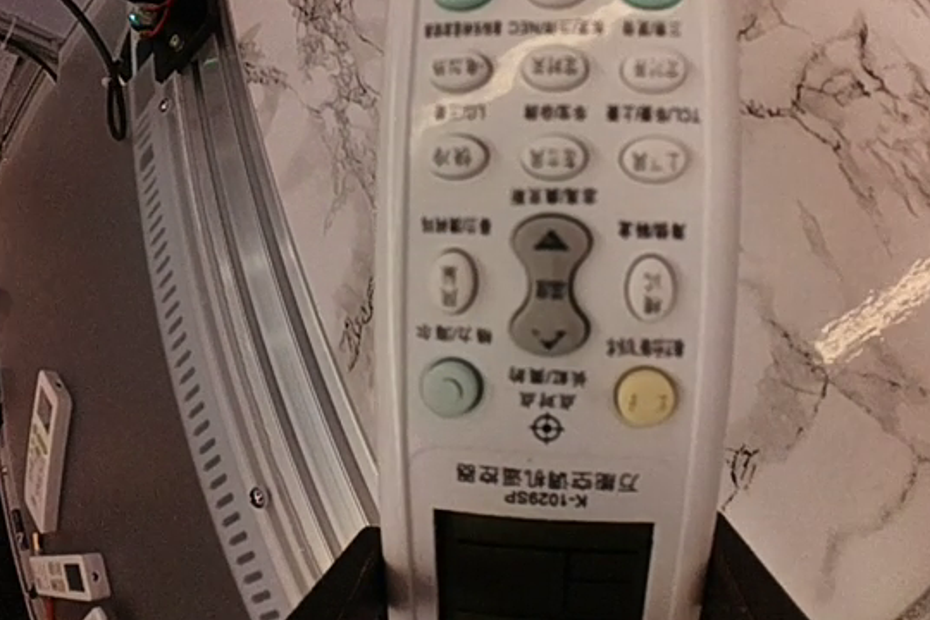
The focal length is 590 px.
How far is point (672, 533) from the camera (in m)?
0.07
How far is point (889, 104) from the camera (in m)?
0.17
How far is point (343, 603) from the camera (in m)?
0.07
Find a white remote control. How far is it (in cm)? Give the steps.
Position in the image: (557, 255)
Edges: (377, 269), (733, 275)
Size in pixels = √((733 − 377)² + (275 − 269)²) = 356 px
True size ≈ 4.6 cm
Depth = focal length × true size ÷ size in pixels = 590 × 4.6 ÷ 356 = 7.6 cm
